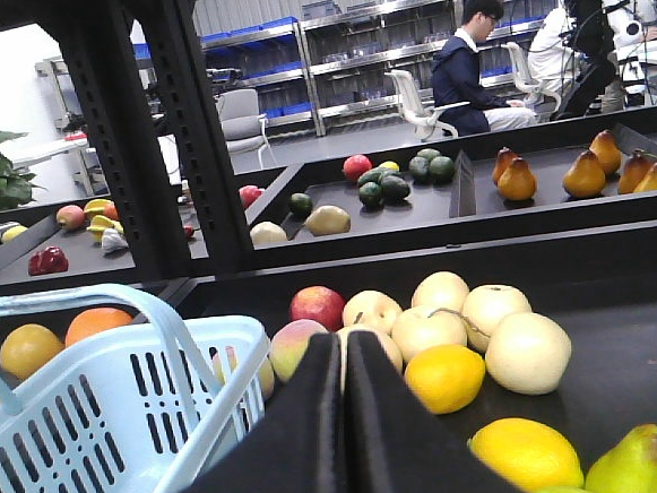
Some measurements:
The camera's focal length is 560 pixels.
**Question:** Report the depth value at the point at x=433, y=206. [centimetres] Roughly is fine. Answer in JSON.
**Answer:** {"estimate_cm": 123}

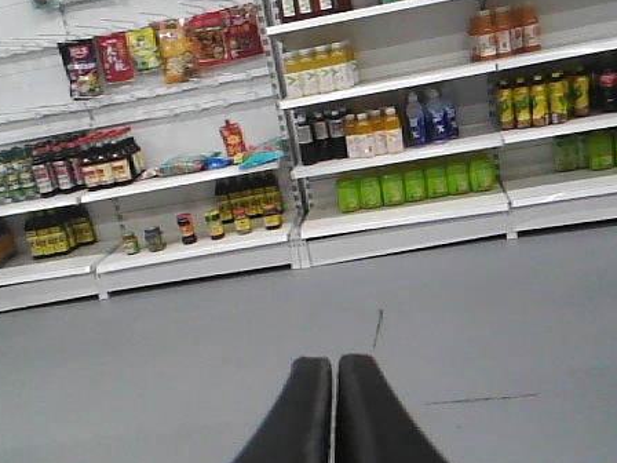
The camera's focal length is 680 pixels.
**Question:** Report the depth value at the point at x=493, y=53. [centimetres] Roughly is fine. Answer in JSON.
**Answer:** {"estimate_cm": 276}

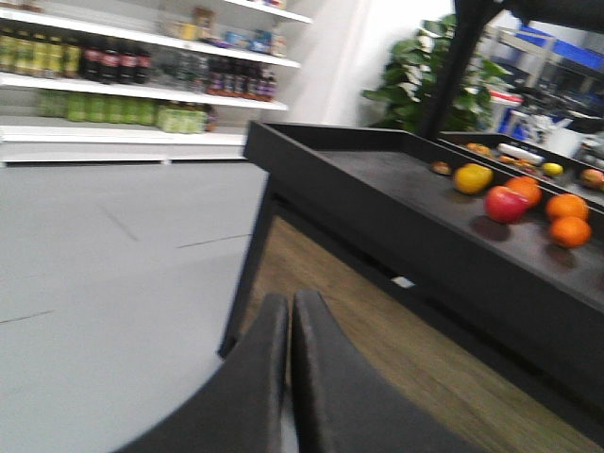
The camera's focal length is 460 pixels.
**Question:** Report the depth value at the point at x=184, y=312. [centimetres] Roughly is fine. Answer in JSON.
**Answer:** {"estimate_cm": 162}

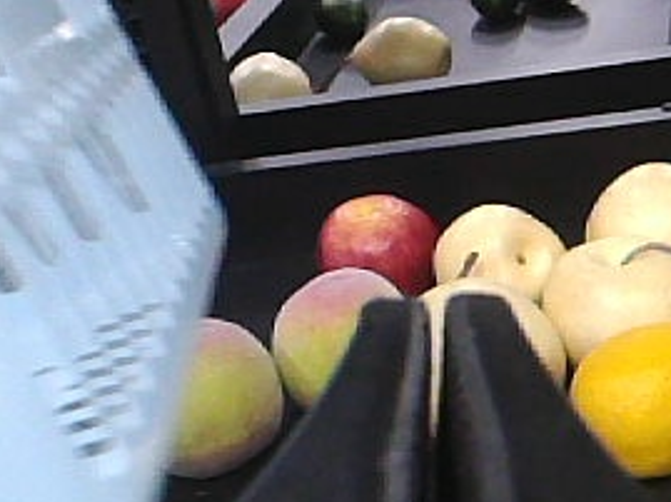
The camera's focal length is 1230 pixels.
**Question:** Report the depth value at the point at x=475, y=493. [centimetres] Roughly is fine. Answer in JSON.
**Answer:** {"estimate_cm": 9}

